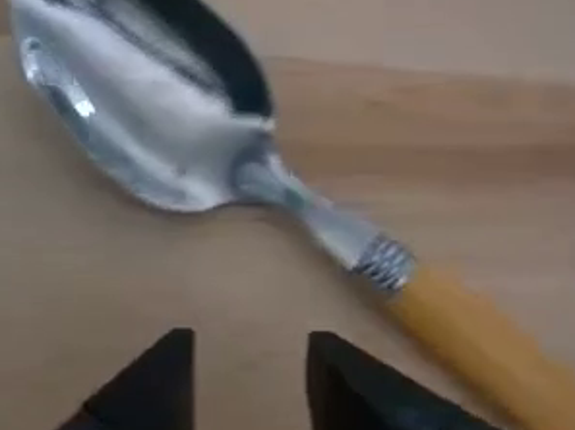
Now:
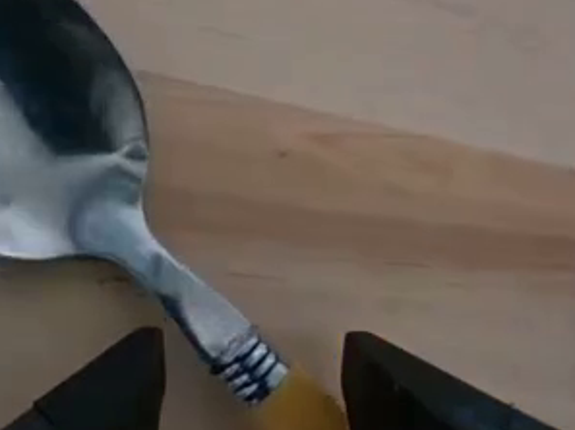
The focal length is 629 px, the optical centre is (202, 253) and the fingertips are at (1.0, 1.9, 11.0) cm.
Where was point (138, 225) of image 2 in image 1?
[278, 171]
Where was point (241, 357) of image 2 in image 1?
[377, 258]
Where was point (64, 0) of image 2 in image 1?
[208, 16]
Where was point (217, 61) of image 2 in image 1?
[314, 38]
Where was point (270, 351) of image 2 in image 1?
[400, 250]
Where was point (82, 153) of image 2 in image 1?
[233, 127]
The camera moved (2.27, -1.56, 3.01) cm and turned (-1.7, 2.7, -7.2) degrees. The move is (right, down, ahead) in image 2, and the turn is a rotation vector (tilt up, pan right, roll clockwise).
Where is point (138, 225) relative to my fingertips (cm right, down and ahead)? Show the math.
Same point in image 1: (278, 171)
Lens distortion: small
With the camera's turn undone = (278, 171) rotated by (1.7, -2.7, 7.2) degrees = (259, 161)
Disparity in x = 259 - 138 = 121 px
Pixels from centre = 259 - 202 = 57 px
Depth = (focal length × move right - pixels from centre × move ahead) / disparity = (629 × 2.27 - 57 × 3.01) / 121 = (1427.83 - 171.57) / 121 = 1256.26 / 121 = 10.4 cm
Right of the camera = (x - centre x) × depth / focal length = (138 - 202) × 10.4 / 629 = -1.1 cm
Down from the camera = (y - centre y) × depth / focal length = (225 - 253) × 10.4 / 629 = -0.5 cm
Offset = (right, down, depth) - fingertips = (-1.1, -0.5, 10.4) - (1.0, 1.9, 11.0) = (-2.1, -2.4, -0.6) cm
Between the fingers? no
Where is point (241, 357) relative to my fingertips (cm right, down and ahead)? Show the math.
Same point in image 1: (377, 258)
Lens distortion: small
With the camera's turn undone = (377, 258) rotated by (1.7, -2.7, 7.2) degrees = (345, 259)
Disparity in x = 345 - 241 = 104 px
Pixels from centre = 345 - 202 = 143 px
Depth = (focal length × move right - pixels from centre × move ahead) / disparity = (629 × 2.27 - 143 × 3.01) / 104 = (1427.83 - 430.43) / 104 = 997.4 / 104 = 9.6 cm
Right of the camera = (x - centre x) × depth / focal length = (241 - 202) × 9.6 / 629 = 0.6 cm
Down from the camera = (y - centre y) × depth / focal length = (357 - 253) × 9.6 / 629 = 1.6 cm
Offset = (right, down, depth) - fingertips = (0.6, 1.6, 9.6) - (1.0, 1.9, 11.0) = (-0.4, -0.3, -1.4) cm
Between the fingers? yes
